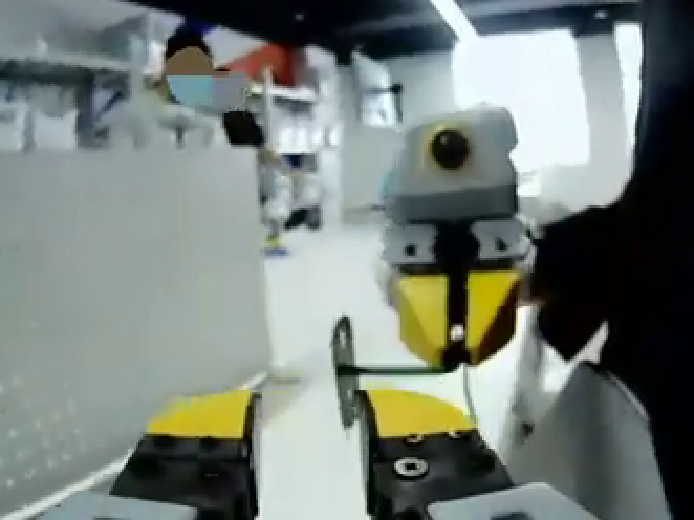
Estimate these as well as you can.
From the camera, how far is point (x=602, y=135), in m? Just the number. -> 4.458
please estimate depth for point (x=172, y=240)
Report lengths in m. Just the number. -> 0.518
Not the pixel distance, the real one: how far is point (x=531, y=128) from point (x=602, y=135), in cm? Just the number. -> 89.8
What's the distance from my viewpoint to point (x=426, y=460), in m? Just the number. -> 0.081
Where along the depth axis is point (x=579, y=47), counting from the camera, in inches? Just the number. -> 173.9
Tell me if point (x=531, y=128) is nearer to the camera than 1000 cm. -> yep
